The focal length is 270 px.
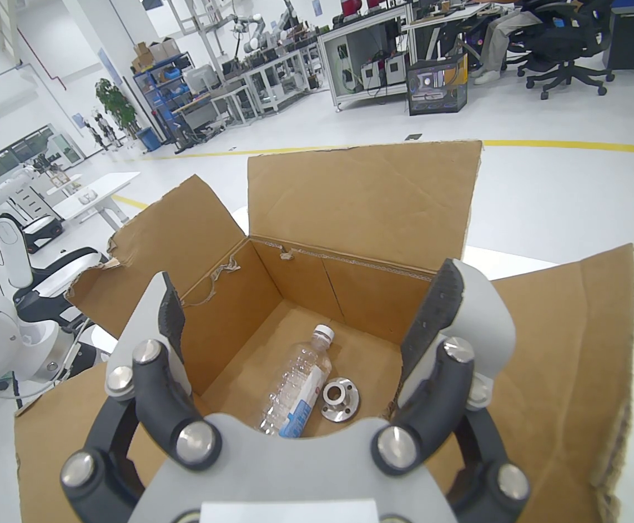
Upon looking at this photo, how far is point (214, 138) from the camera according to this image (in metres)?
4.777

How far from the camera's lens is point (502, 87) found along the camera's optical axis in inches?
98.60

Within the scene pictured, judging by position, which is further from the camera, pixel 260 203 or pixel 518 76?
pixel 518 76

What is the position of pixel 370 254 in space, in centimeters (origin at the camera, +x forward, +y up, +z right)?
(29.3, 0.8, 5.5)

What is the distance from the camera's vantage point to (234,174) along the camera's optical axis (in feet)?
9.851

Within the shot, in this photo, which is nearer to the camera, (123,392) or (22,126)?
(123,392)

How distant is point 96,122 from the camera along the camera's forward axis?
18.763 ft

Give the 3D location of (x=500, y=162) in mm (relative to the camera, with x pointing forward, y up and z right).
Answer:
(1659, 614, 1136)

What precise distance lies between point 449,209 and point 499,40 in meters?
3.243

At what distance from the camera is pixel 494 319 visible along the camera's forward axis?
82 mm

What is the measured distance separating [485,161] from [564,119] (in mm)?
760

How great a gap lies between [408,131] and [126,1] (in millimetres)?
6552

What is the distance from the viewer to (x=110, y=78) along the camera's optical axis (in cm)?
531.5

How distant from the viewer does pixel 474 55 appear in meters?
2.577

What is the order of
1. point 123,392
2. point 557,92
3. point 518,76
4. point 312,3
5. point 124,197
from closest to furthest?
point 123,392
point 557,92
point 518,76
point 124,197
point 312,3

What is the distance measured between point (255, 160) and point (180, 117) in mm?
6047

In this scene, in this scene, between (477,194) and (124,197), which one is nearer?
(477,194)

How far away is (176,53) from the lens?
515.4cm

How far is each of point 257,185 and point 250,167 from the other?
30mm

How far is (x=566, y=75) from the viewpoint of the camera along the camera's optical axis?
81.57 inches

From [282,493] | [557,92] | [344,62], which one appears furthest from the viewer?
[344,62]

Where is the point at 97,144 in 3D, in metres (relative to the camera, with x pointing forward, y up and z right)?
(5.701, 2.714, -5.090)

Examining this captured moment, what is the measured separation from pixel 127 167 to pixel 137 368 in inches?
267.67
